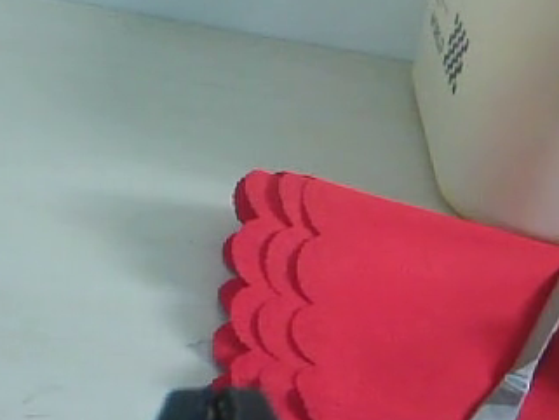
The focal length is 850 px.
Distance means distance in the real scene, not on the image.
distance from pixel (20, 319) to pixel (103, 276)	5 cm
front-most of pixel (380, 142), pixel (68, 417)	pixel (68, 417)
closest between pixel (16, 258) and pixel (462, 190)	pixel (16, 258)
